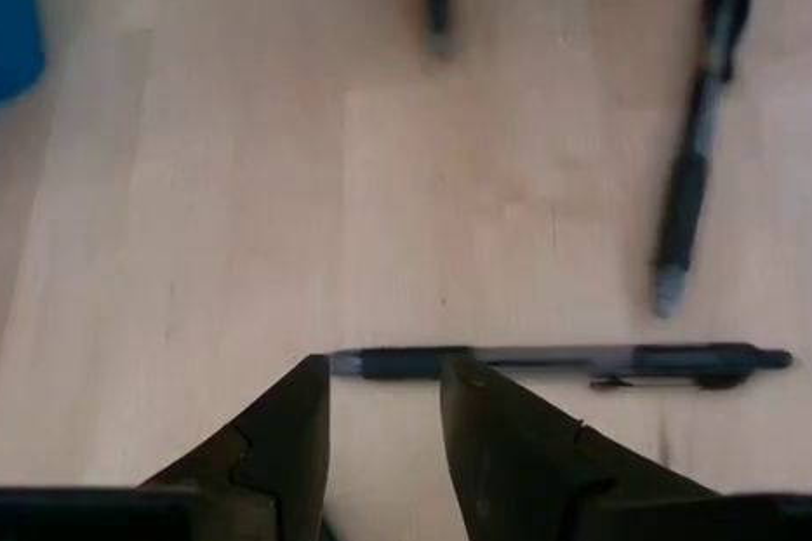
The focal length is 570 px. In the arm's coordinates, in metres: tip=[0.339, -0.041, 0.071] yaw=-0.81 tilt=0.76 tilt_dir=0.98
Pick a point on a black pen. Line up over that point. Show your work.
Black pen: at (715, 366)
Where the gripper would land: (411, 438)
Gap right in the image ≈ 0.090 m
Gap up in the image ≈ 0.016 m
Image right, in the arm's axes = (cos(yaw), sin(yaw)) = (cos(-0.81), sin(-0.81)) = (0.689, -0.724)
Image up, in the arm's axes = (-sin(yaw), cos(yaw)) = (0.724, 0.689)
Move = gap right · image right + gap up · image up = 0.090 · (0.689, -0.724) + 0.016 · (0.724, 0.689) = (0.074, -0.054) m
New position = tip + move = (0.339, -0.041) + (0.074, -0.054) = (0.413, -0.095) m
Distance to move = √(0.074² + (-0.054)²) = 0.092 m
Lined up already (within 0.02 m)? 0.092 ≥ 0.02, so no
